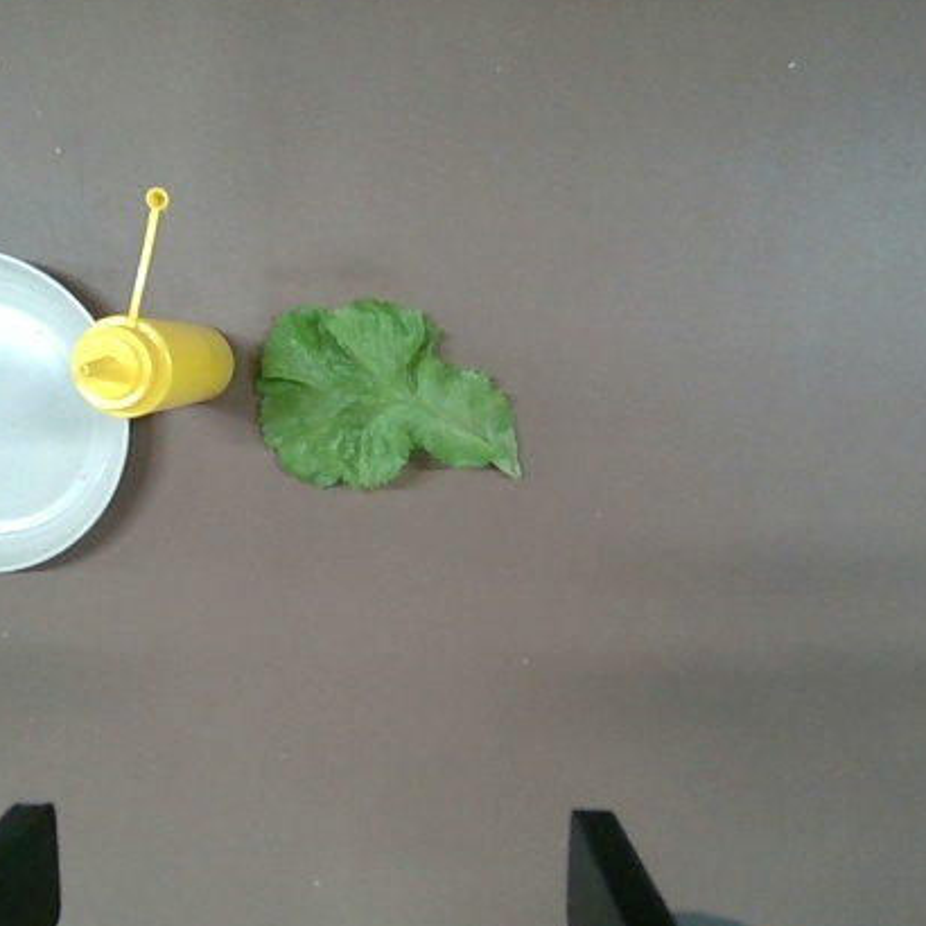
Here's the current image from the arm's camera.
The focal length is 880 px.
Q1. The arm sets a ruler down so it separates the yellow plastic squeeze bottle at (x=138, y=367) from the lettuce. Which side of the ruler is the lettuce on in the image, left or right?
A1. right

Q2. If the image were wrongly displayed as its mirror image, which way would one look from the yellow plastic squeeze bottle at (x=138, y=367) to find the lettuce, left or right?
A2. left

